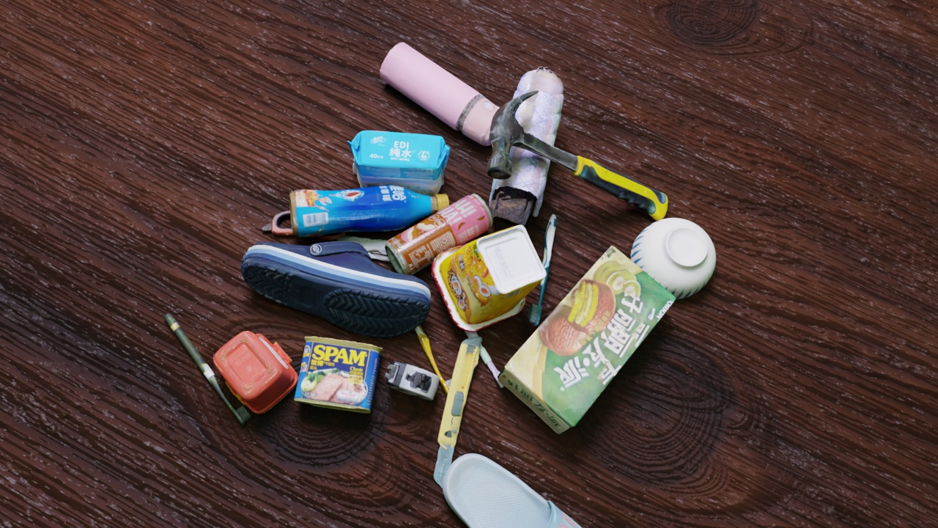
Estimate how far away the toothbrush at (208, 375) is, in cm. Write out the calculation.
Opposite edges: (164, 316), (247, 421)
Physical size across the view ≈ 17.6 cm
Apparent size = √((247 − 164)² + (421 − 316)²) = 134 px
Focal length ≈ 670 px
Distance = focal length × physical size / apparent size = 670 × 17.6 / 134 = 88.0 cm
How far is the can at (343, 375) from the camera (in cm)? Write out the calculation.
Opposite edges: (300, 367), (376, 381)
Physical size across the view ≈ 10.0 cm
Apparent size = √((376 − 300)² + (381 − 367)²) = 77 px
Distance = focal length × physical size / apparent size = 670 × 10.0 / 77 = 87.0 cm
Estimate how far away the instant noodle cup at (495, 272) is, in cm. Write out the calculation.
Opposite edges: (442, 298), (539, 258)
Physical size across the view ≈ 13.6 cm
Apparent size = √((539 − 442)² + (298 − 258)²) = 105 px
Distance = focal length × physical size / apparent size = 670 × 13.6 / 105 = 86.8 cm
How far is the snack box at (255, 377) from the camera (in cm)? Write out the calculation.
Opposite edges: (231, 338), (281, 400)
Physical size across the view ≈ 10.1 cm
Apparent size = √((281 − 231)² + (400 − 338)²) = 80 px
Distance = focal length × physical size / apparent size = 670 × 10.1 / 80 = 84.6 cm
